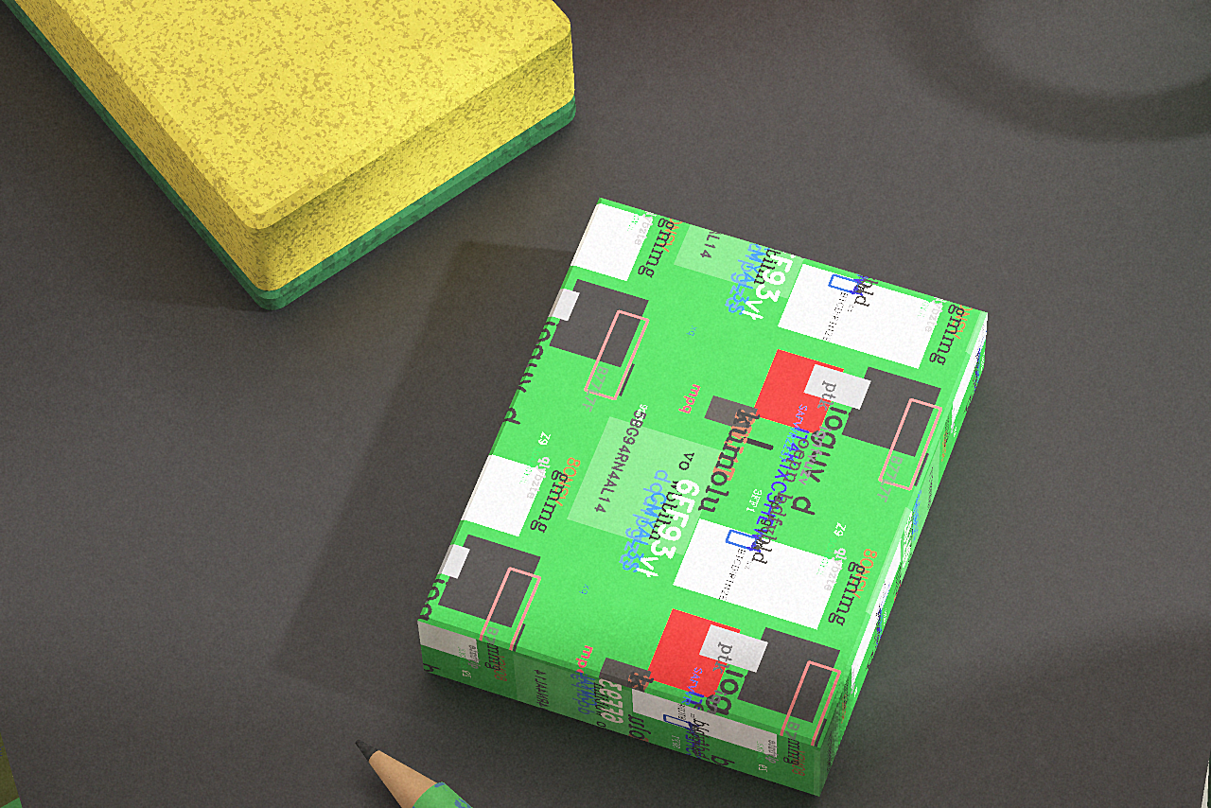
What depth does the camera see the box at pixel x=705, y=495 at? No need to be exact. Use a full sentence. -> The depth of the box at pixel x=705, y=495 is 94 centimeters.
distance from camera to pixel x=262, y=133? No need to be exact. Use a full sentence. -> The range from the camera to pixel x=262, y=133 is 96 centimeters.
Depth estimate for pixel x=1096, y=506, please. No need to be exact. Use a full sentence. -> Pixel x=1096, y=506 sits 96 centimeters from the camera.
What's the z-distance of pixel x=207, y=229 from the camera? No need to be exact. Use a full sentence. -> From where the picture was taken, pixel x=207, y=229 is about 98 centimeters away.
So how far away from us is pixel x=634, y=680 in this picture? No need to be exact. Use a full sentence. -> By my estimate, pixel x=634, y=680 is 92 centimeters from the camera.
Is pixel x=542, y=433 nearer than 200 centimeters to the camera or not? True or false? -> True
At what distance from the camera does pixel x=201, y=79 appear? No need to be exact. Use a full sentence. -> Relative to the camera, pixel x=201, y=79 sits at a depth of 97 centimeters.
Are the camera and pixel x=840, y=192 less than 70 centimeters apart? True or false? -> False
